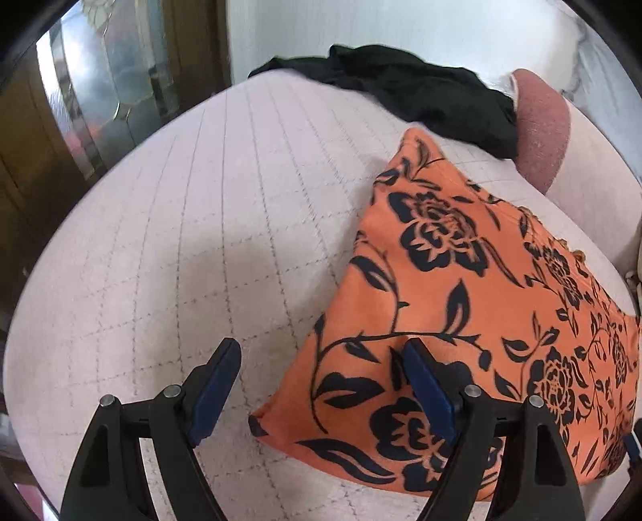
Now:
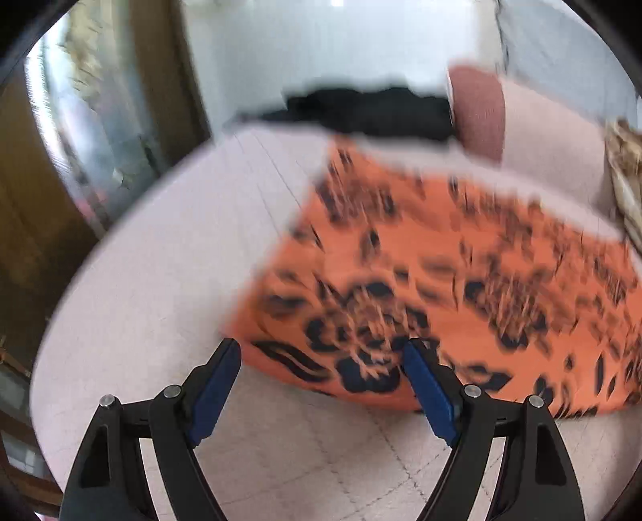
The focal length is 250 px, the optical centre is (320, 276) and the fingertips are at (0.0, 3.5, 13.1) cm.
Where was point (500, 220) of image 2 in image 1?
[559, 273]
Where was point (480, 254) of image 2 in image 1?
[546, 321]
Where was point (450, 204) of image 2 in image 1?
[520, 240]
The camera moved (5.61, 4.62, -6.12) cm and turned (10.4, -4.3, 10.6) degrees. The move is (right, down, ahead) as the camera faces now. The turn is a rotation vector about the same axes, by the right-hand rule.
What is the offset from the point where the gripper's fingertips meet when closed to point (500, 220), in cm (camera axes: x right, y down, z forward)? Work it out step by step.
In image 1: (559, 273)
Lens distortion: too large to triangulate
Depth ≈ 19.8 cm
Right of the camera ≈ 18.1 cm
Down from the camera ≈ -5.6 cm
Offset = (right, down, depth) − fingertips = (18.1, -5.6, 19.8) − (0.0, 3.5, 13.1) = (18.1, -9.1, 6.7) cm
Between the fingers? no
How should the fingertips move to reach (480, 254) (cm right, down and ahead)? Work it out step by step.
In image 1: (546, 321)
Lens distortion: too large to triangulate
Depth ≈ 16.8 cm
Right of the camera ≈ 12.6 cm
Down from the camera ≈ -1.7 cm
Offset = (right, down, depth) − fingertips = (12.6, -1.7, 16.8) − (0.0, 3.5, 13.1) = (12.6, -5.2, 3.7) cm
Between the fingers? no
